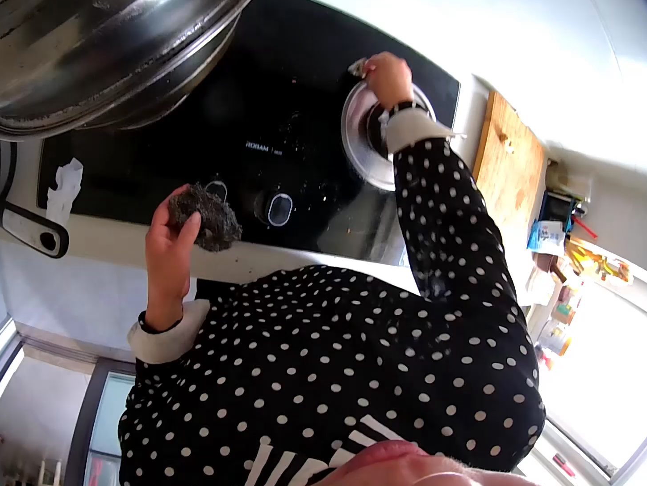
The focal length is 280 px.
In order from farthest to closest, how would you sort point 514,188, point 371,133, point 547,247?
point 547,247 → point 514,188 → point 371,133

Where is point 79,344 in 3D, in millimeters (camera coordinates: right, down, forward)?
(-1377, 568, 1005)

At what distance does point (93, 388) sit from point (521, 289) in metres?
2.134

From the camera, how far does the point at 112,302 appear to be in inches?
42.95

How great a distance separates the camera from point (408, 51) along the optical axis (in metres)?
0.429

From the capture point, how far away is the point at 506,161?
0.574m

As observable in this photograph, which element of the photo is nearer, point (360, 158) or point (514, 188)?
point (360, 158)

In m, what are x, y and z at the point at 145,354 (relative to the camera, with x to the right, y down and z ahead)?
(-0.215, 0.135, 0.261)

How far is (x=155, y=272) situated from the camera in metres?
0.258

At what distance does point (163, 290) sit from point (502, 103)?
0.794 meters

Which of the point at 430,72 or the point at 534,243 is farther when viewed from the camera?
the point at 534,243

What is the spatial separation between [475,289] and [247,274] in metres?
0.353

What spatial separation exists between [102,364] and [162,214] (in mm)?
1548

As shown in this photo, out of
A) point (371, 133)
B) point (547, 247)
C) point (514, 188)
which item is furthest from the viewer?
point (547, 247)

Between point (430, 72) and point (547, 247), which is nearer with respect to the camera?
point (430, 72)

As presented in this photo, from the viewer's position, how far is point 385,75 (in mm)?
343

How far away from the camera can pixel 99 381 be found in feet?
3.170

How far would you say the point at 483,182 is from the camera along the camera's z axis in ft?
1.831

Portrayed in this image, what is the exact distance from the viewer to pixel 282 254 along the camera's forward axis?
46.5cm

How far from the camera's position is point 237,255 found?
44.0 centimetres

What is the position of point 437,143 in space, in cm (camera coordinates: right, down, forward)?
(15.2, -13.1, 32.2)

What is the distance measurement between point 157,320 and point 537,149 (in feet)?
3.330

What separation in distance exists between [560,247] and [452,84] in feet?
2.324
